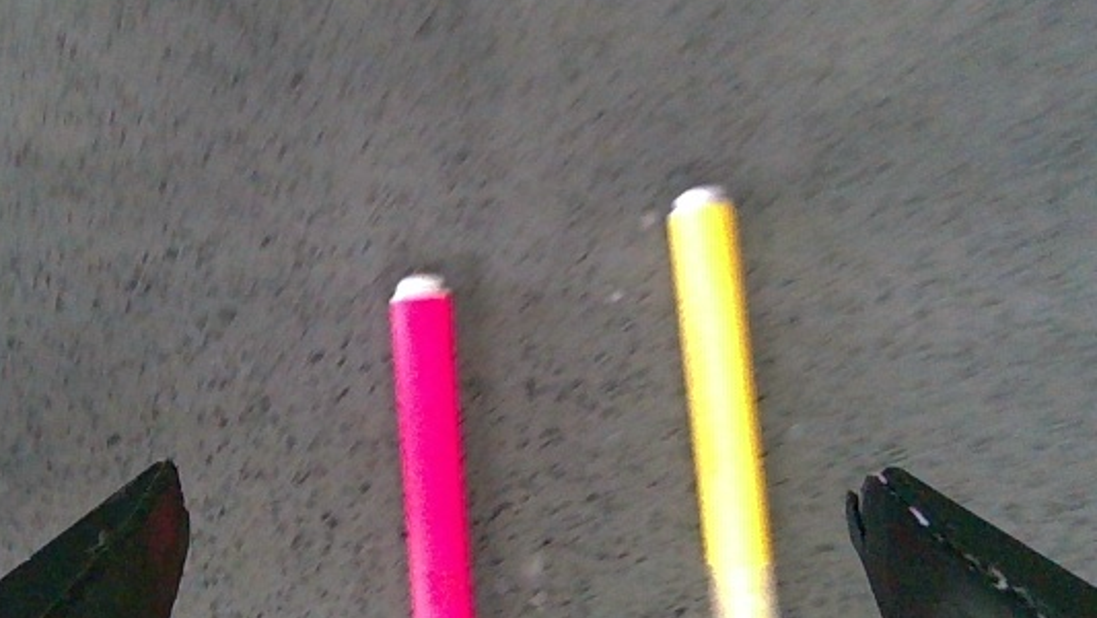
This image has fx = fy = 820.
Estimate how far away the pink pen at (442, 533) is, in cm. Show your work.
True size ≈ 1.5 cm
Endpoints: (407, 536), (467, 532)
Apparent size = sqrt((467 - 407)^2 + (536 - 532)^2) = 60 px
Distance = focal length * true size / apparent size = 820 * 1.5 / 60 = 20.5 cm
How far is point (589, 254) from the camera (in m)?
0.222
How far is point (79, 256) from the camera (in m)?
0.232
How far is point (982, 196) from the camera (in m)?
0.217
